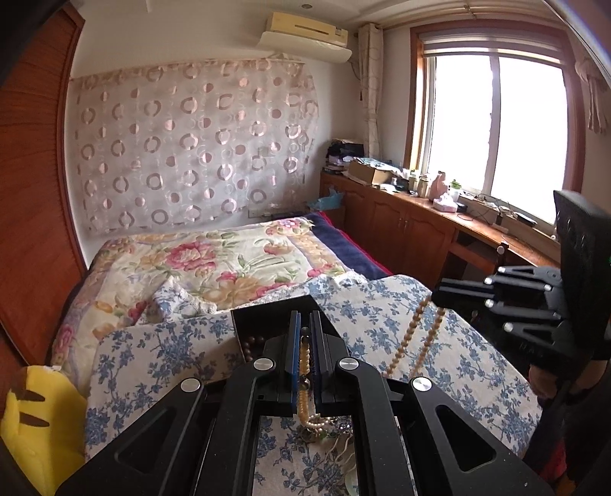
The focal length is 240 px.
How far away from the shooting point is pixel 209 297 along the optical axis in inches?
32.88

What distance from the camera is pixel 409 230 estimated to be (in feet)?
4.917

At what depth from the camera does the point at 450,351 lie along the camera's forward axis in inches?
13.21

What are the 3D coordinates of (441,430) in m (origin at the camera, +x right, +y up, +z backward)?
(0.038, -0.047, -0.044)

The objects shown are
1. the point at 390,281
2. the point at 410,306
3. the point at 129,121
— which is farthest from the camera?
the point at 129,121

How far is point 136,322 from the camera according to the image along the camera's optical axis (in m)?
0.612

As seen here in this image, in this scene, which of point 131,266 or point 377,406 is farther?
point 131,266

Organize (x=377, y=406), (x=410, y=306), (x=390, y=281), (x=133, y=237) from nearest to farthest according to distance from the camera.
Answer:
(x=377, y=406) → (x=410, y=306) → (x=390, y=281) → (x=133, y=237)

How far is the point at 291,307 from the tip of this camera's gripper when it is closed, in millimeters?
231

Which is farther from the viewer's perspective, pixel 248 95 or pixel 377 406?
pixel 248 95

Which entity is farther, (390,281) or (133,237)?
(133,237)

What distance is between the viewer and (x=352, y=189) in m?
1.953

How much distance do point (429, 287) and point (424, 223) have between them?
16.79 inches

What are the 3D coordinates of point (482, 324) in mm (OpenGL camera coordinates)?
(129, -48, -131)

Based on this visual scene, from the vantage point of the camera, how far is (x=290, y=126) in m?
1.927

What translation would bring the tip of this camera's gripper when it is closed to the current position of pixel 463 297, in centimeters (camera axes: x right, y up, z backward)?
(12.0, 0.6, -1.7)

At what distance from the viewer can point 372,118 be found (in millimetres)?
1872

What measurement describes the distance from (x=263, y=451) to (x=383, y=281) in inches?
16.69

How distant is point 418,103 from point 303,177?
1.347m

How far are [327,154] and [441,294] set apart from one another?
7.775 ft

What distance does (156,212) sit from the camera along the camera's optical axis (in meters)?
1.748

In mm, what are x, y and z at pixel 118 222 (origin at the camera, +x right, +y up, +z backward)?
(-1662, 334, -1593)

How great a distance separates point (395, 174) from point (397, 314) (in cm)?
165.9

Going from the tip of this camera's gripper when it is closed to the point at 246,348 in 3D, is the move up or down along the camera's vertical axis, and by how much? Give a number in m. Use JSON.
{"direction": "down", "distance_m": 0.095}

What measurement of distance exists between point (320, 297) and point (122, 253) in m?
1.151

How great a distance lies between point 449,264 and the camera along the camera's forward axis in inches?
51.89

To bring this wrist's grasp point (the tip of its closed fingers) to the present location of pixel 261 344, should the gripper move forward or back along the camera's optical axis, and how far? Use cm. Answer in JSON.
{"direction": "forward", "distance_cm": 20.2}
